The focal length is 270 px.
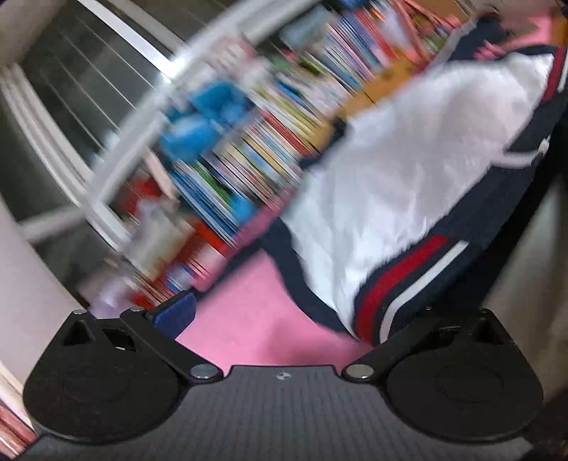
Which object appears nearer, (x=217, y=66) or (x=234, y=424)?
(x=234, y=424)

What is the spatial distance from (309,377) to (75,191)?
1.187 m

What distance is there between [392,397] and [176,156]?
0.802 meters

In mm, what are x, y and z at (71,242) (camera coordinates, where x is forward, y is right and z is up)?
(717, -741, -43)

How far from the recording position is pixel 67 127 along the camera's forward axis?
34.16 inches

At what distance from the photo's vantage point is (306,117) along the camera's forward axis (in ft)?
2.563

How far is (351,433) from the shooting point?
1.56 inches

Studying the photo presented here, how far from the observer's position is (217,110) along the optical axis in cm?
73.5

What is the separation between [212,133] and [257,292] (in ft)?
1.828

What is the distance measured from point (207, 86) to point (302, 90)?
0.977 feet

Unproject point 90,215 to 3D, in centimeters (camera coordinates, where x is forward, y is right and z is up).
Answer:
(87.1, -77.7, 6.2)

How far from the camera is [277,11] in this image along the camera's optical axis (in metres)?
0.770

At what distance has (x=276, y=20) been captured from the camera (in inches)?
30.81

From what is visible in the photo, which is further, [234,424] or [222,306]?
[222,306]

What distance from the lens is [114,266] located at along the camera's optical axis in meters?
0.788

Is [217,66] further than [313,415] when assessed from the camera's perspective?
Yes

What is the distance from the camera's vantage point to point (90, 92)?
0.857 m

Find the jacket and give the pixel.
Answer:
(408, 184)
